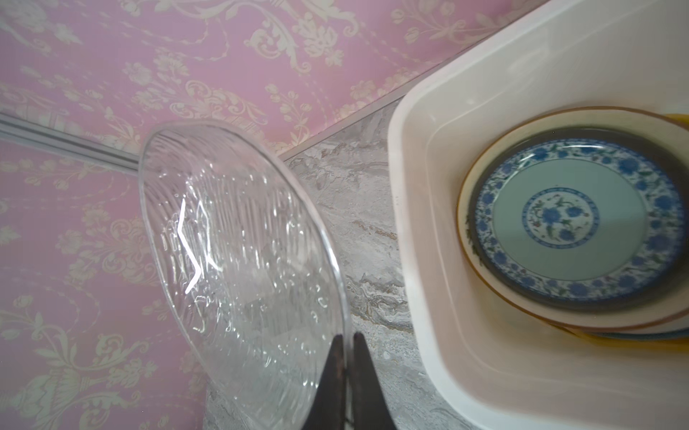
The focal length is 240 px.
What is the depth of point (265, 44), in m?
0.38
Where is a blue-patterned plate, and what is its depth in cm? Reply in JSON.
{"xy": [577, 214], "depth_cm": 21.8}
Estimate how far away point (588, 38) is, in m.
0.17
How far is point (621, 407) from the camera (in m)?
0.12
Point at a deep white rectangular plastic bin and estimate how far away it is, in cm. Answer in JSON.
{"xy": [587, 52], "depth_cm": 17.9}
